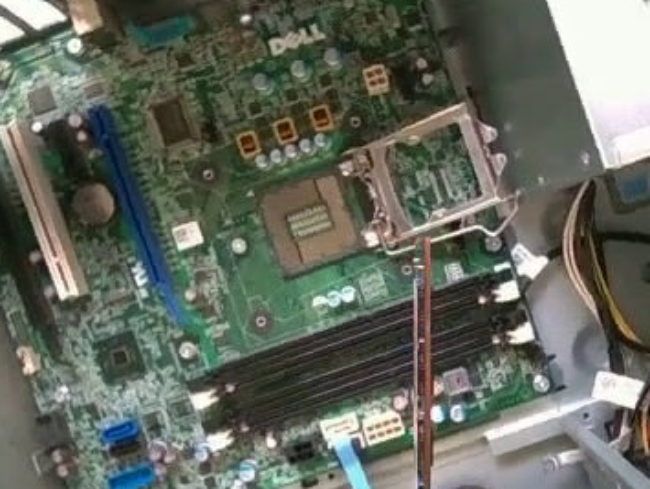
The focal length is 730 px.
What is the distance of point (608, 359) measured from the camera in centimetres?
35.1

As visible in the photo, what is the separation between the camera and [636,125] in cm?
20.3

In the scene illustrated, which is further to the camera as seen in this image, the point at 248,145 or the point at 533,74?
the point at 248,145

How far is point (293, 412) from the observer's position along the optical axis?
1.141ft

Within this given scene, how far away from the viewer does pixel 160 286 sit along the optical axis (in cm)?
35.5

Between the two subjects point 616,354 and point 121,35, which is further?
point 121,35

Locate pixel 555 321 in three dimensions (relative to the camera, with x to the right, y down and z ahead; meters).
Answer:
(0.116, 0.038, 0.354)

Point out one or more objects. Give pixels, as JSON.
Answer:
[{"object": "ram", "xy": [423, 407]}]

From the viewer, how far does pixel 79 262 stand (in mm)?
363

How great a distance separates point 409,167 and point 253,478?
0.17m

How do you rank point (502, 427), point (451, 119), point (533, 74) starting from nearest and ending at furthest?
point (533, 74) → point (451, 119) → point (502, 427)

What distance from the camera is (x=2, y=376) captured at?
349 mm

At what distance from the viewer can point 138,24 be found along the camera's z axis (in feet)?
0.99

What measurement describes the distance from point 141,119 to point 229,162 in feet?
0.15

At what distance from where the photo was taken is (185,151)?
1.180 ft

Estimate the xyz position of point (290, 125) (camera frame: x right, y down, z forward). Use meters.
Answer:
(-0.016, -0.056, 0.350)

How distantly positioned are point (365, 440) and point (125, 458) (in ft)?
0.40

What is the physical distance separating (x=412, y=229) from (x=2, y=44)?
21.6 centimetres
